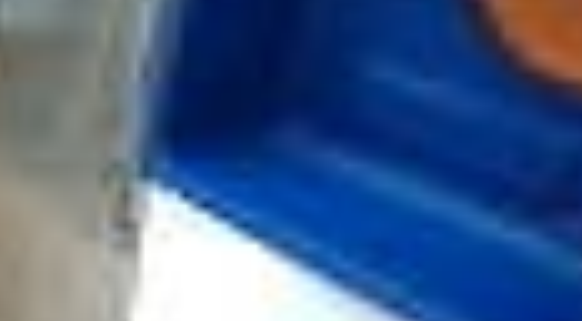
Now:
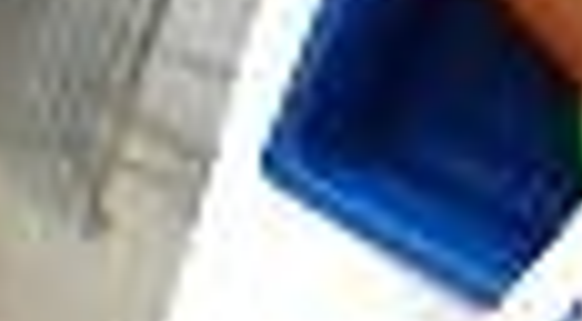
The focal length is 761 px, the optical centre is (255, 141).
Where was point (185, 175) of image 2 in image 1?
hidden
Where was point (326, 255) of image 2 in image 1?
[237, 261]
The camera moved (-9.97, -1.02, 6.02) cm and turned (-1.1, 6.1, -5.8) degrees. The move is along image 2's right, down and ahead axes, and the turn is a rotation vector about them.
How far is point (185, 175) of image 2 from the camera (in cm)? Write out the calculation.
In image 1: hidden, so can't triangulate
Depth by eye ≈ 146.0 cm
